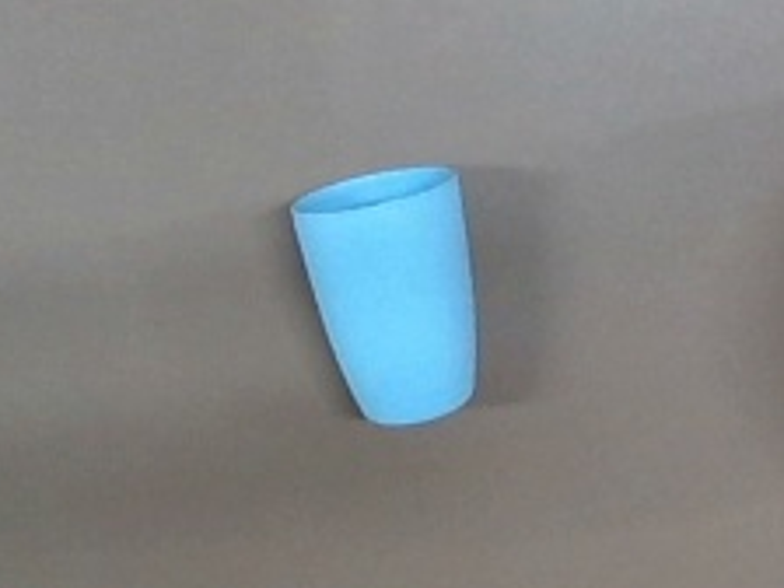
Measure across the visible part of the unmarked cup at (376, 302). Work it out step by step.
Real span ~ 7.1 cm
Opposite edges: (319, 314), (470, 283)
Apparent span = sqrt((470 - 319)**2 + (314 - 283)**2) = 154 px
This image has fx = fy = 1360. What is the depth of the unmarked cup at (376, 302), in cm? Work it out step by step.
Distance from the camera = focal length * real span / apparent span = 1360 * 7.1 / 154 = 62.7 cm
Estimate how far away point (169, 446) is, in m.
0.671
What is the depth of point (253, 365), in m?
0.667
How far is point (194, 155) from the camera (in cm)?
65.6
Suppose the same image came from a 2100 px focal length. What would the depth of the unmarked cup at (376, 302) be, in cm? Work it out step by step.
Distance from the camera = focal length * real span / apparent span = 2100 * 7.1 / 154 = 96.8 cm
